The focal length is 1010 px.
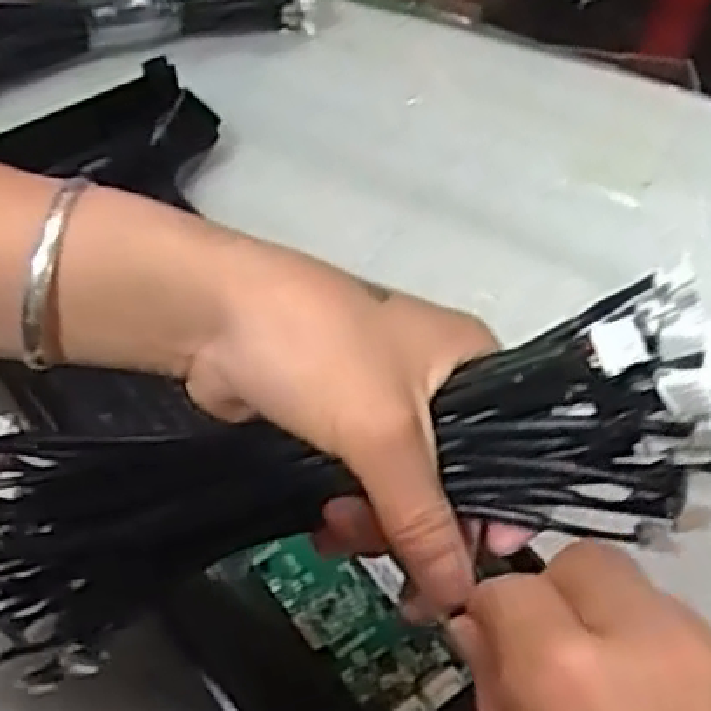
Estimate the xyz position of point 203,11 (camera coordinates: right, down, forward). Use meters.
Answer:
(-0.100, -0.227, 0.650)

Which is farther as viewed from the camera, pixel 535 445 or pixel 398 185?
pixel 398 185

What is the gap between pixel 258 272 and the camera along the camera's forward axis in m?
0.274

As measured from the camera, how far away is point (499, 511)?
0.966 feet

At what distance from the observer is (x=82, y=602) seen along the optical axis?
1.207 feet

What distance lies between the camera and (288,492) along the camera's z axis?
29.8 centimetres

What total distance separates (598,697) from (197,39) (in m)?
0.564

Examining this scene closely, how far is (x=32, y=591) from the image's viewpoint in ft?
1.173

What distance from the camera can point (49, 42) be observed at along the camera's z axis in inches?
24.57

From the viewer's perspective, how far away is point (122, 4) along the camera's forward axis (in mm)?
631

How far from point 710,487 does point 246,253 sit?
13.5 centimetres

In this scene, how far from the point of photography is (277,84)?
66.2cm

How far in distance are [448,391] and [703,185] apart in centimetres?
37.8

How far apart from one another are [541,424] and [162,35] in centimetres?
49.0

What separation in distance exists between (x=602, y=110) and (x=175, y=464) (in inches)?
17.11

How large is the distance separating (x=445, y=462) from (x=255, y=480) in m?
0.060

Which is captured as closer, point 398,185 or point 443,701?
point 443,701

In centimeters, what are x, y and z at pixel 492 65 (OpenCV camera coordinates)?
(9.2, -19.6, 67.4)

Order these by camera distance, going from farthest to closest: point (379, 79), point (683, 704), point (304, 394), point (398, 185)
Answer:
point (379, 79), point (398, 185), point (304, 394), point (683, 704)

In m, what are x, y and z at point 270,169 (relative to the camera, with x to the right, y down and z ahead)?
(-0.050, -0.109, 0.585)

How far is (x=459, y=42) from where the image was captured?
0.690m

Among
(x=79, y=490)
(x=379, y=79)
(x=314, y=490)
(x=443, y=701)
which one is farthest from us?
(x=379, y=79)

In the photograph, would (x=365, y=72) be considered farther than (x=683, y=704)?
Yes
